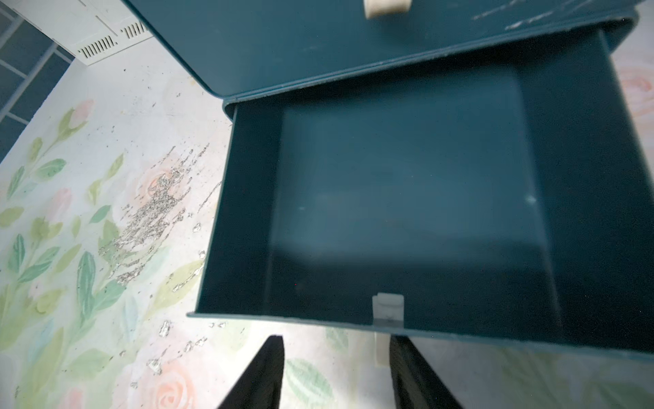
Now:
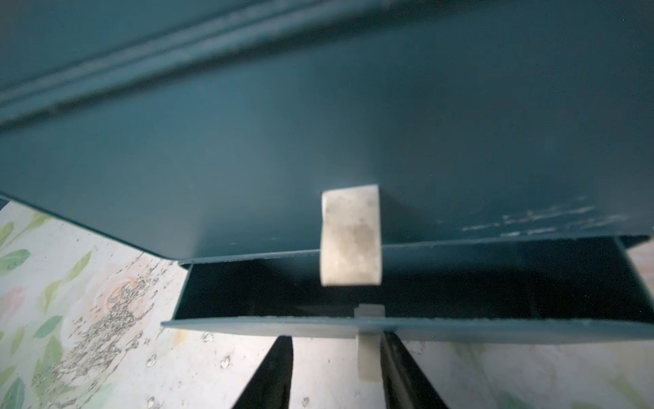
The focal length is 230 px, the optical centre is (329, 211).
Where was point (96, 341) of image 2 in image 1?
[145, 219]
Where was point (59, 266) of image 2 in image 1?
[96, 168]
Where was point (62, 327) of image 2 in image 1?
[113, 213]
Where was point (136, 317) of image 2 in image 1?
[177, 199]
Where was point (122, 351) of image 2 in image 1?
[170, 224]
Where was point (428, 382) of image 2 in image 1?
on the gripper
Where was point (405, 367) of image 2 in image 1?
on the gripper
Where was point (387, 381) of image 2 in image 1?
on the gripper
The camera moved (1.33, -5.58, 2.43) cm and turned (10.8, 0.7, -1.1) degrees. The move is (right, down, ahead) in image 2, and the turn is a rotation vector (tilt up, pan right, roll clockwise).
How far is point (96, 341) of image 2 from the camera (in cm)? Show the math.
Match in image 1: (145, 219)
Lens distortion: small, but non-square pixels can throw off triangulation
Estimated depth ~ 19.2 cm
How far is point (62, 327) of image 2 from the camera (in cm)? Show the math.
Match in image 1: (113, 213)
Lens distortion: small, but non-square pixels can throw off triangulation
Estimated depth ~ 20.7 cm
